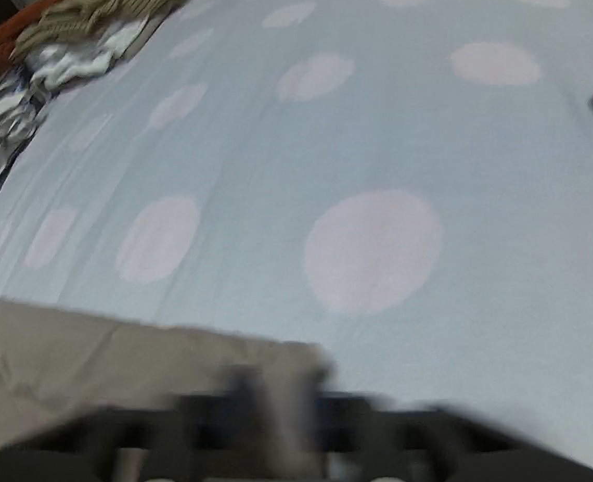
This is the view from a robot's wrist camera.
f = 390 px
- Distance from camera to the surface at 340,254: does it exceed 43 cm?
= no
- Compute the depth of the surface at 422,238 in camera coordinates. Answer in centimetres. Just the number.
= 18.7
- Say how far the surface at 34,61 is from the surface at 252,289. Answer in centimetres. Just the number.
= 73.0
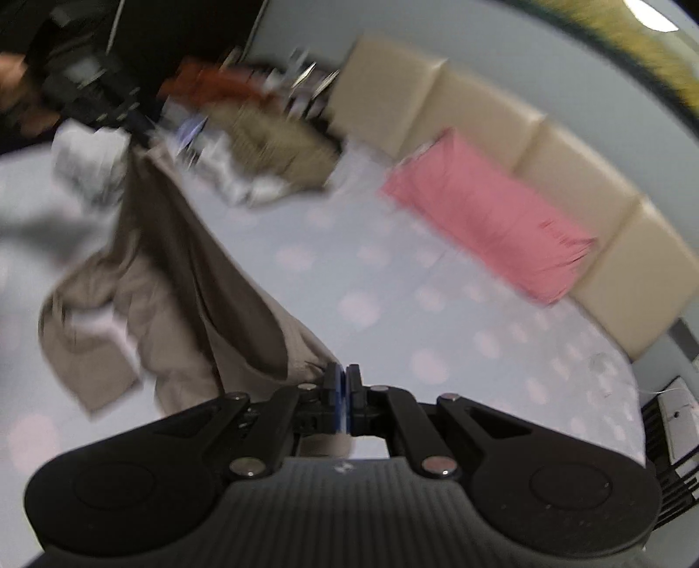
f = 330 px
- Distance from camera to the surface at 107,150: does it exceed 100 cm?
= no
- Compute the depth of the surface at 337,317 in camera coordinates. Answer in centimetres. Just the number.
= 51.6
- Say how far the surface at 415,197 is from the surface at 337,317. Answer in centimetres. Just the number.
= 65.2
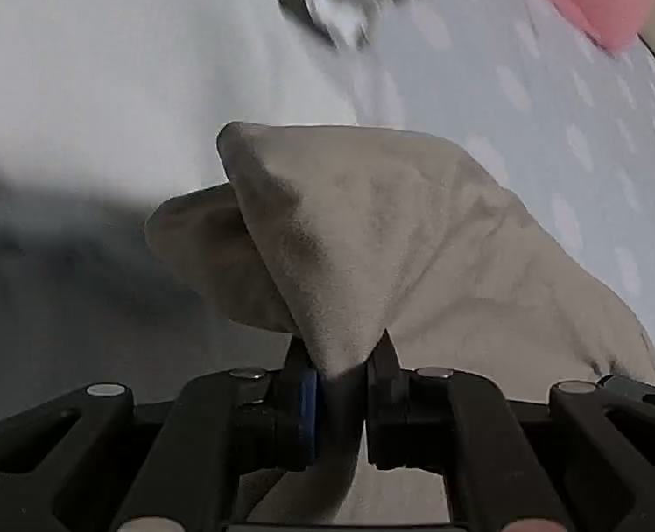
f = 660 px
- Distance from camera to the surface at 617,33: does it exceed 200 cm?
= no
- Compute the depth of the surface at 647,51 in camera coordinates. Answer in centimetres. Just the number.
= 147.0
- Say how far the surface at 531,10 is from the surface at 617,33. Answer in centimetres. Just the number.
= 34.1
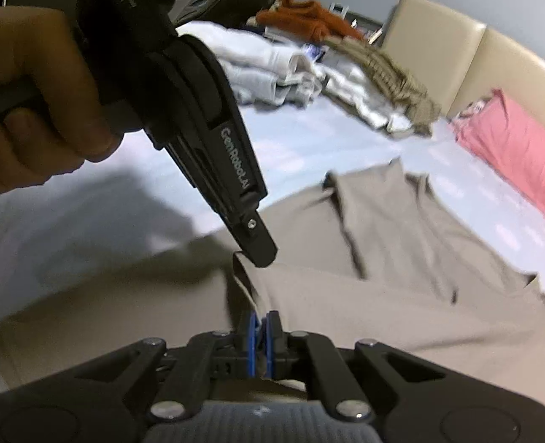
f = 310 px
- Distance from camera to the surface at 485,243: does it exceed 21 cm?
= yes
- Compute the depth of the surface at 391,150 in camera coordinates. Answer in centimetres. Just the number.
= 58.2
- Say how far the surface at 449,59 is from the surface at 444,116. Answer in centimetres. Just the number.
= 28.0
